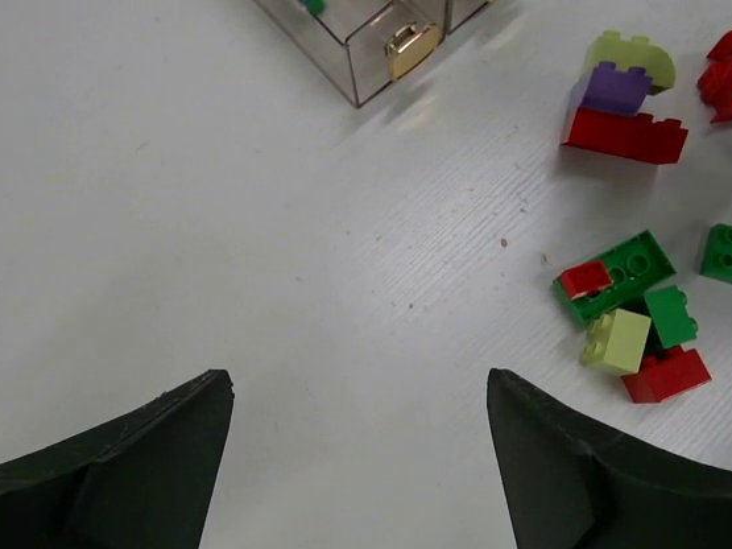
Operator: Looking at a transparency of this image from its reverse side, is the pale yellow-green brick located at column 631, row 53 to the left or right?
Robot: left
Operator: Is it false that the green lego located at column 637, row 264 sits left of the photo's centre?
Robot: yes
